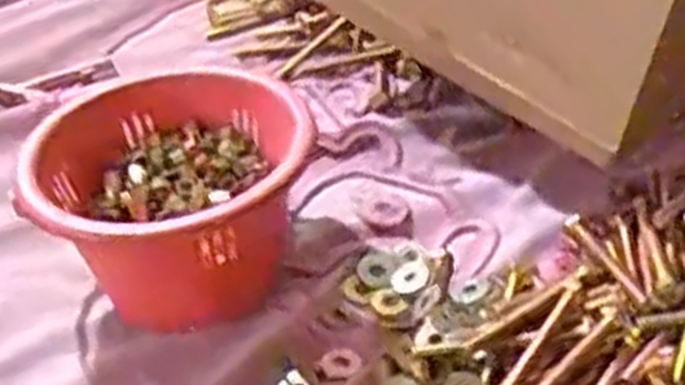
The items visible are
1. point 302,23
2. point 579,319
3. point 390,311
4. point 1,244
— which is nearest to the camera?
point 579,319

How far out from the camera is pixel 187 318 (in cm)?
65.1

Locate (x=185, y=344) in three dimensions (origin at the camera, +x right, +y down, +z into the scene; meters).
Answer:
(-0.095, 0.092, 0.627)

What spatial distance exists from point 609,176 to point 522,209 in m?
0.07

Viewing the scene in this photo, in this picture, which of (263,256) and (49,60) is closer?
(263,256)

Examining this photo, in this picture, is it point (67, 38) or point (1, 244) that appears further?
point (67, 38)

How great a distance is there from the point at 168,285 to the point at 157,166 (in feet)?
0.31

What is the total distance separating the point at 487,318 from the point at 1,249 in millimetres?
344

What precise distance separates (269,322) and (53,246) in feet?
0.57

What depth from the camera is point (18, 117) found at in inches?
32.21

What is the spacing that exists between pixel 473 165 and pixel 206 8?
13.59 inches

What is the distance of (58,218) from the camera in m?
0.59

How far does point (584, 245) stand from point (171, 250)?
0.862 ft

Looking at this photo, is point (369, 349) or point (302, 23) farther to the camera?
point (302, 23)

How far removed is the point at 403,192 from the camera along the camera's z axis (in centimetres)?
72.5

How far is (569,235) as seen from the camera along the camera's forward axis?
2.195ft

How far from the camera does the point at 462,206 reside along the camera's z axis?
2.335ft

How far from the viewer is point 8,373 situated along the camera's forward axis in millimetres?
642

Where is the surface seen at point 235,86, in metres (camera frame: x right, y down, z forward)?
(-0.071, -0.071, 0.681)

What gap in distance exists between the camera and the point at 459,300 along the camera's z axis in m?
0.64

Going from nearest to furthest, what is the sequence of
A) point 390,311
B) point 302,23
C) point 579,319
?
point 579,319 → point 390,311 → point 302,23

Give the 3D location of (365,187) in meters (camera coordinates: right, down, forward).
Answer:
(0.017, -0.004, 0.733)

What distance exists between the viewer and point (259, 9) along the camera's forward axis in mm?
917
